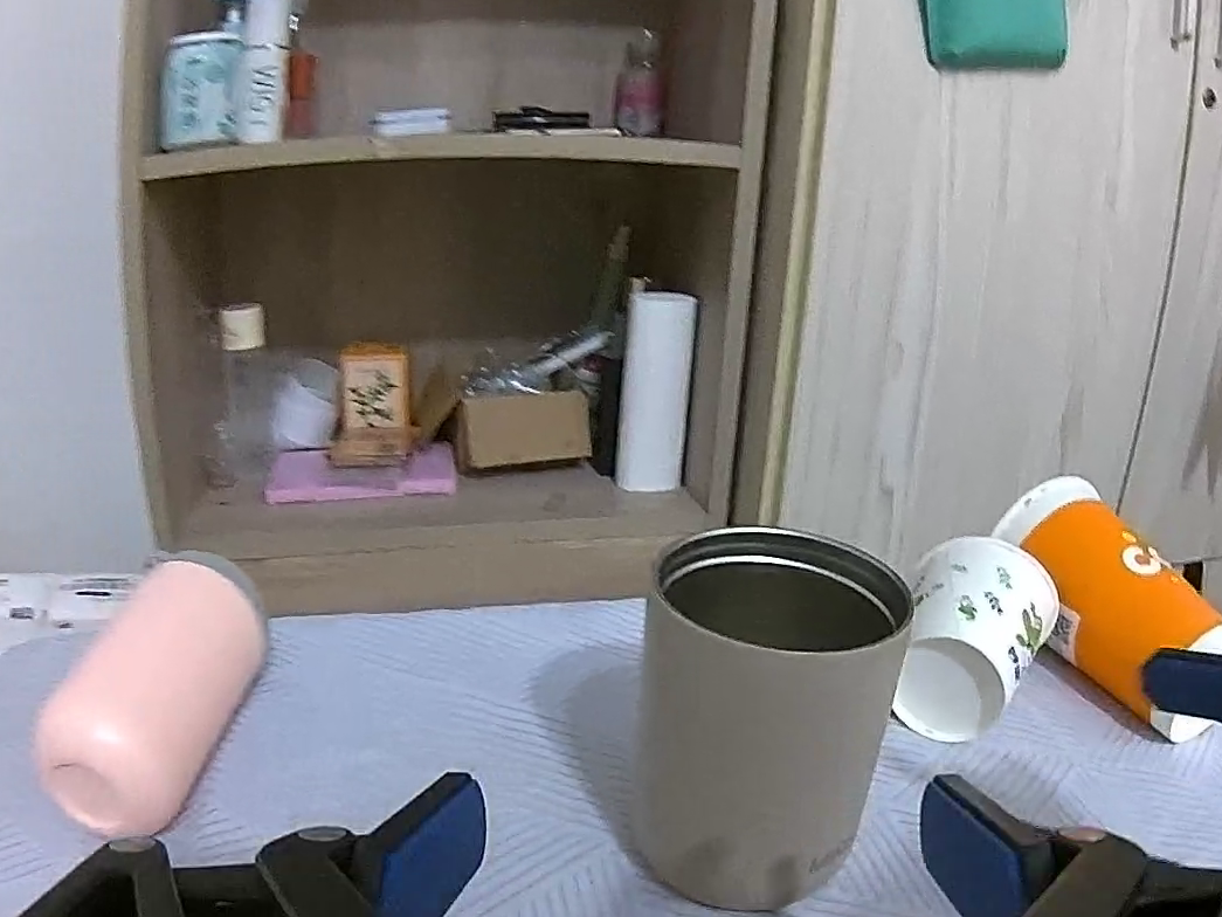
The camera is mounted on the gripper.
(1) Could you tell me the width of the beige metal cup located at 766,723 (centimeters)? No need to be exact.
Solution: 7cm
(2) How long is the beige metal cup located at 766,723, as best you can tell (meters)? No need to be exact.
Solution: 0.12m
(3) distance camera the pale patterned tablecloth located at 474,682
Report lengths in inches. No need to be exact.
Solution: 14in
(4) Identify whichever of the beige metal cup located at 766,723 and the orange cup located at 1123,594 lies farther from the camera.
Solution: the orange cup
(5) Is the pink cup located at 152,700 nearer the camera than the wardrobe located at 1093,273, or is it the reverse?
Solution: the pink cup
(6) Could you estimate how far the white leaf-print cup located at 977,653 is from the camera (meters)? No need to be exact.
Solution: 0.33m
